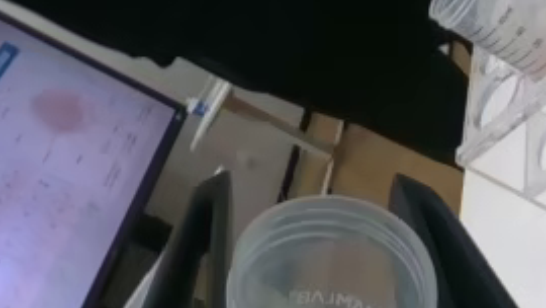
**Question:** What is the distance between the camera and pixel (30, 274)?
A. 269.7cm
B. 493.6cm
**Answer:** A.

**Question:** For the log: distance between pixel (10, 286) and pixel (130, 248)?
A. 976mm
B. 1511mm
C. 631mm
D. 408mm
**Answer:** C.

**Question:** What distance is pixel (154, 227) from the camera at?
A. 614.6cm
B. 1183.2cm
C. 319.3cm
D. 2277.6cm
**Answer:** C.

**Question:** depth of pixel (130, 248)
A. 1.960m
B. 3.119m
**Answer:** B.

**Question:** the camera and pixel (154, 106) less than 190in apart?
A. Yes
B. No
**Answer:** A.

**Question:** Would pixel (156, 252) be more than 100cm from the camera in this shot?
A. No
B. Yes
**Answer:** B.

